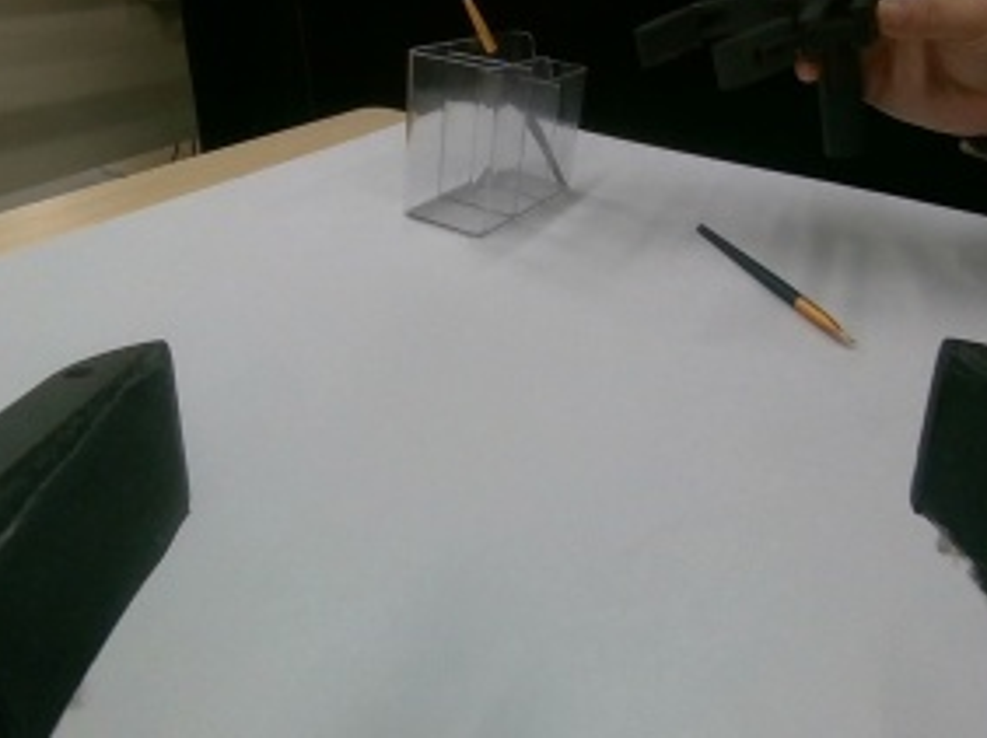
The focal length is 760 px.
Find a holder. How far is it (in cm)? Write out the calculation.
Position in the image: (495, 134)
Endpoints: (490, 233), (495, 58)
Apparent size = sqrt((495 - 490)**2 + (233 - 58)**2) = 175 px
Physical size ~ 10.3 cm
Depth = focal length * physical size / apparent size = 760 * 10.3 / 175 = 44.7 cm
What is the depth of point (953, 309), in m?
0.422
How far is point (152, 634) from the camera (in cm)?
20.5
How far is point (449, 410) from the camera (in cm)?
30.5
